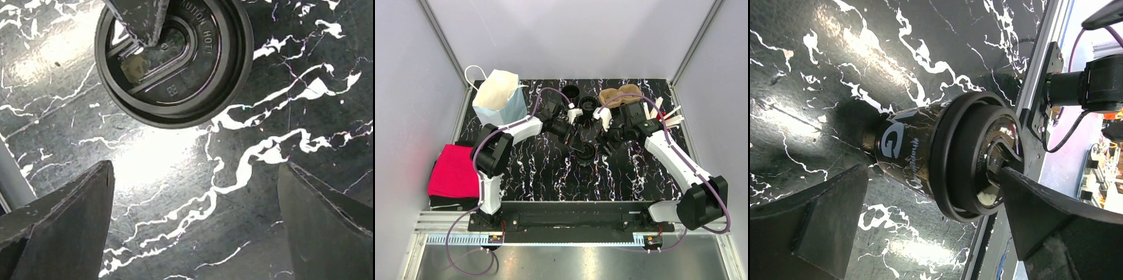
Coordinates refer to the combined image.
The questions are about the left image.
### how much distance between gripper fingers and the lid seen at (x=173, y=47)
7.5 cm

